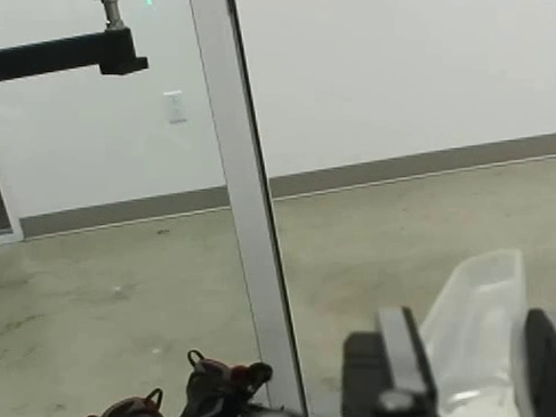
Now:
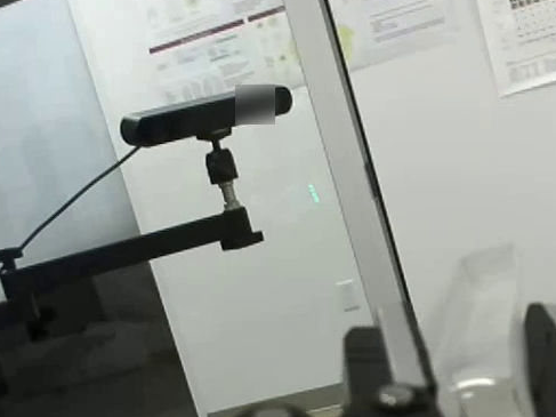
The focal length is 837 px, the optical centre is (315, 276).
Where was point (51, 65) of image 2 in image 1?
out of view
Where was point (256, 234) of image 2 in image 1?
[140, 61]
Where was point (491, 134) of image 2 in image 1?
out of view
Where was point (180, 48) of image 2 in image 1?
out of view
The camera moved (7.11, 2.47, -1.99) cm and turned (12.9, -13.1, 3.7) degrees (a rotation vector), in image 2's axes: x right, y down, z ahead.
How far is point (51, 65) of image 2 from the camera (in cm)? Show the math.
Same point in image 1: out of view, so can't triangulate
Depth ≈ 330.2 cm
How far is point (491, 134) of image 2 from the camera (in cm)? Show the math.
Same point in image 1: out of view, so can't triangulate
Depth ≈ 337.6 cm
